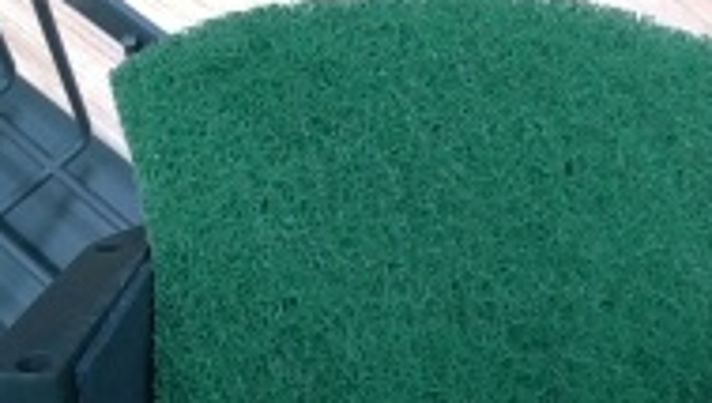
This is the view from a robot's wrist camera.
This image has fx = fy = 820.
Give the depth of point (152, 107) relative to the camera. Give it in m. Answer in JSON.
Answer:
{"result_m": 0.081}
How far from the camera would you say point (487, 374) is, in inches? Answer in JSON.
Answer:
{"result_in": 2.9}
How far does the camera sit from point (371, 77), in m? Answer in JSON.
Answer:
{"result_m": 0.080}
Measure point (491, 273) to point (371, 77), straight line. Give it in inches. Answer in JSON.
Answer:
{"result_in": 0.9}
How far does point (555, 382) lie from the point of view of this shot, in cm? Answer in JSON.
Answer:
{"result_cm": 7.3}
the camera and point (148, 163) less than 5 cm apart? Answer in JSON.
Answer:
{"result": false}
